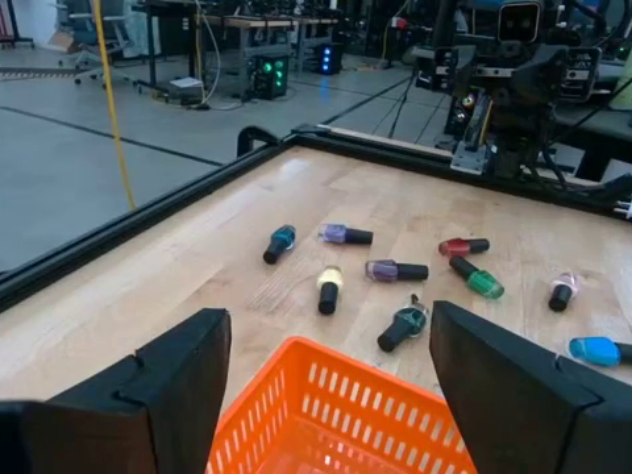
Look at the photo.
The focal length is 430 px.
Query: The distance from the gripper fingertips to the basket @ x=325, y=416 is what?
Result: 18.8 centimeters.
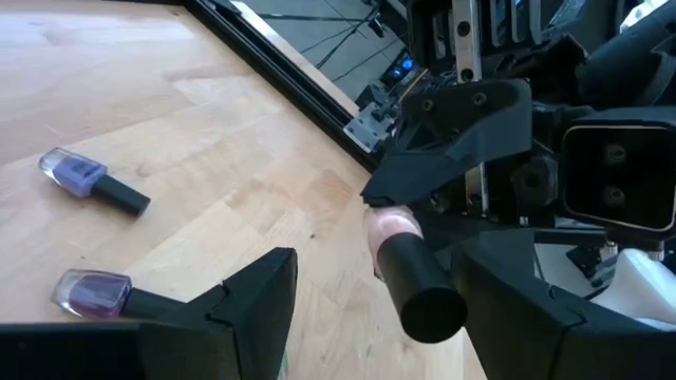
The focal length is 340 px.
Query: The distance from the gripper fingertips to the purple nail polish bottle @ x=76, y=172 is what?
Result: 20.3 centimeters.
